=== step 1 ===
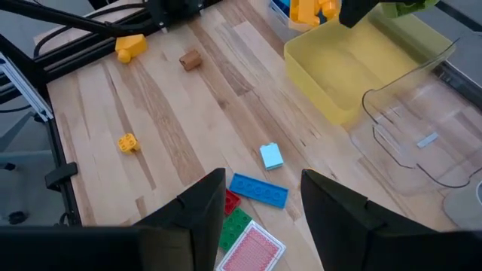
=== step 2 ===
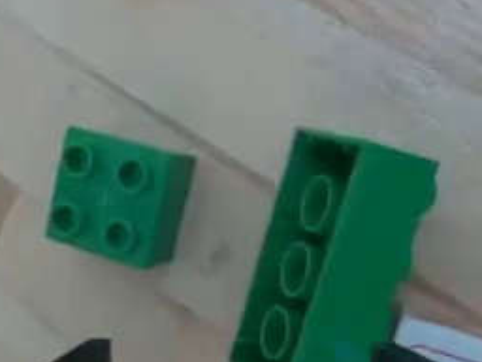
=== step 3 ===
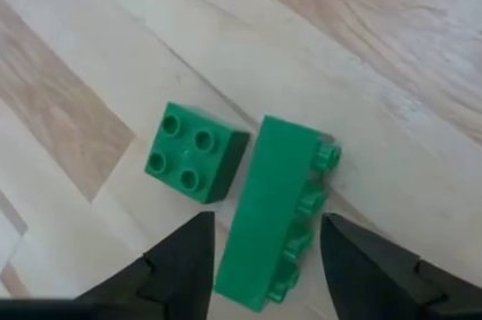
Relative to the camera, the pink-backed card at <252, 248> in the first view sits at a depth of 0.37 m.
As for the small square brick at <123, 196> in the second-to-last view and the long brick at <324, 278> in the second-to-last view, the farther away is the small square brick.
